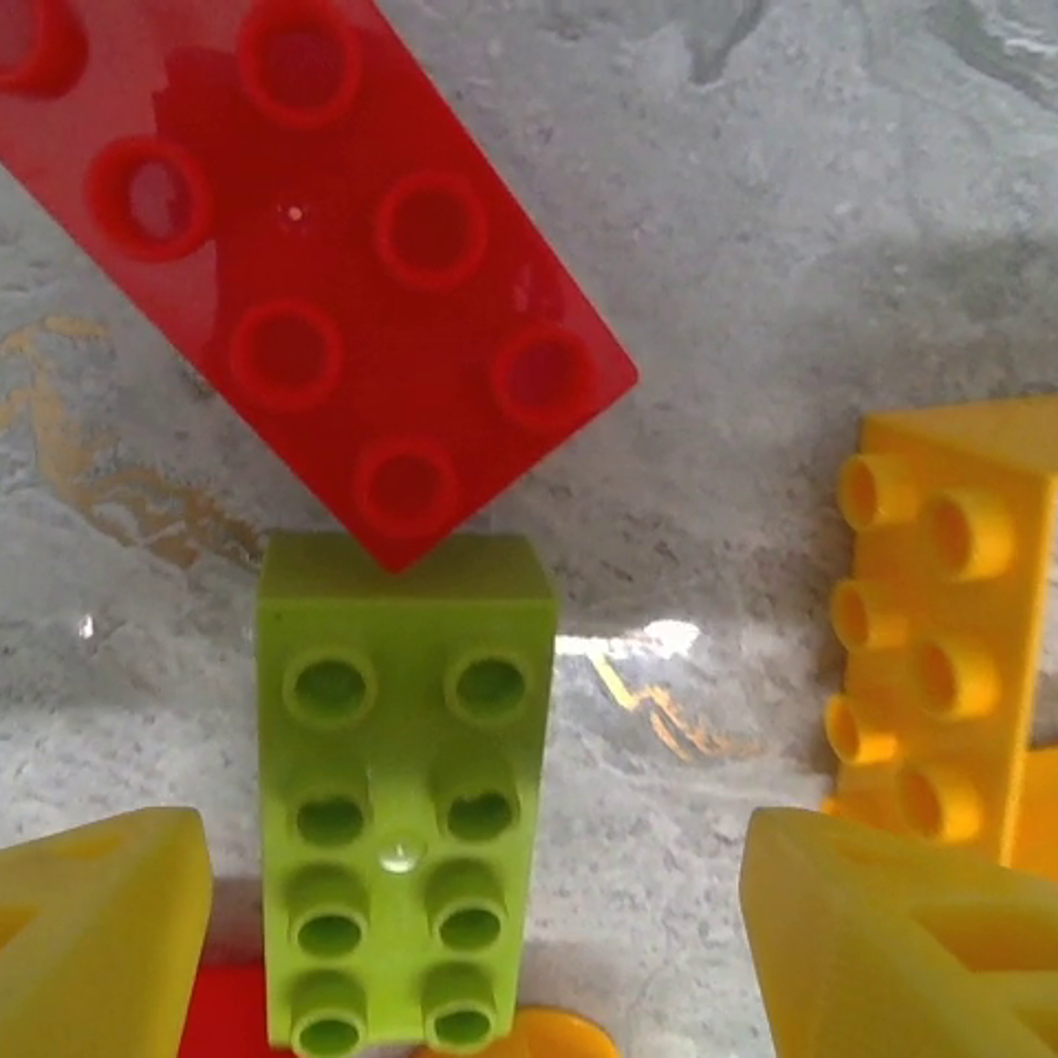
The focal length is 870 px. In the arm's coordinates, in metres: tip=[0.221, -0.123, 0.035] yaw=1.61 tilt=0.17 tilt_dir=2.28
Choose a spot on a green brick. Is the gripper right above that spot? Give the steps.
Green brick: pixel (404, 816)
Going straight down, the gripper lands at: (470, 835)
Error right in the image ≈ -0.008 m
Error up in the image ≈ 0.002 m
Image right, in the arm's axes = (cos(yaw), sin(yaw)) = (cos(1.61), sin(1.61)) = (-0.039, 0.999)
Image up, in the arm's axes = (-sin(yaw), cos(yaw)) = (-0.999, -0.039)
Move = error right * image right + error up * image up = -0.008 * (-0.039, 0.999) + 0.002 * (-0.999, -0.039) = (-0.002, -0.008) m
Target = tip + move = (0.221, -0.123) + (-0.002, -0.008) = (0.219, -0.131) m
Length of the move = sqrt((-0.002)^2 + (-0.008)^2) = 0.008 m
Lined up (within 0.02 m)? 0.008 < 0.02, so yes
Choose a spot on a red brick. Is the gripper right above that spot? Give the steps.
Red brick: pixel (287, 243)
Going straight down, the gripper lands at: (470, 835)
Error right in the image ≈ -0.016 m
Error up in the image ≈ 0.063 m
Image right, in the arm's axes = (cos(yaw), sin(yaw)) = (cos(1.61), sin(1.61)) = (-0.039, 0.999)
Image up, in the arm's axes = (-sin(yaw), cos(yaw)) = (-0.999, -0.039)
Move = error right * image right + error up * image up = -0.016 * (-0.039, 0.999) + 0.063 * (-0.999, -0.039) = (-0.062, -0.018) m
Target = tip + move = (0.221, -0.123) + (-0.062, -0.018) = (0.159, -0.141) m
Length of the move = sqrt((-0.062)^2 + (-0.018)^2) = 0.065 m
Lined up (within 0.02 m)? 0.065 >= 0.02, so no
